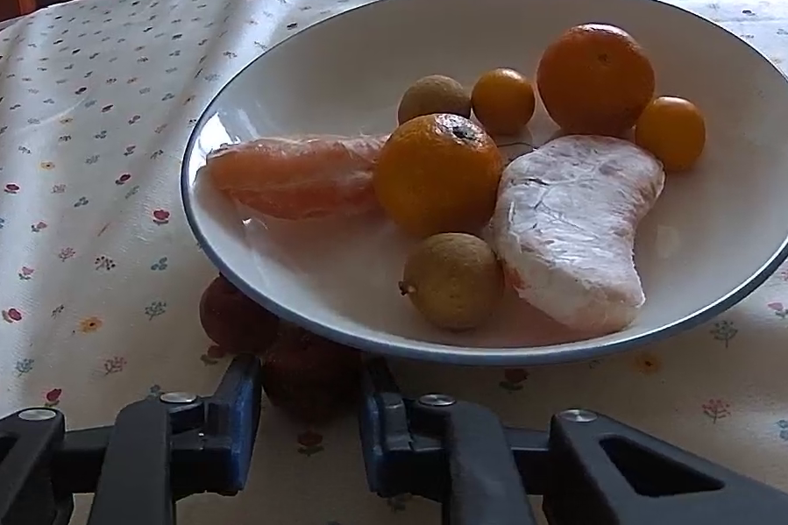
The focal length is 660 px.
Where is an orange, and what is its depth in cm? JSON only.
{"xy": [437, 170], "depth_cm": 18.3}
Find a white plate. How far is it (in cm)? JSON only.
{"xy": [725, 222], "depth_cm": 16.0}
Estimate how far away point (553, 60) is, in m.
0.21
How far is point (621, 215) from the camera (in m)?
0.16
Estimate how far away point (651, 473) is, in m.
0.07
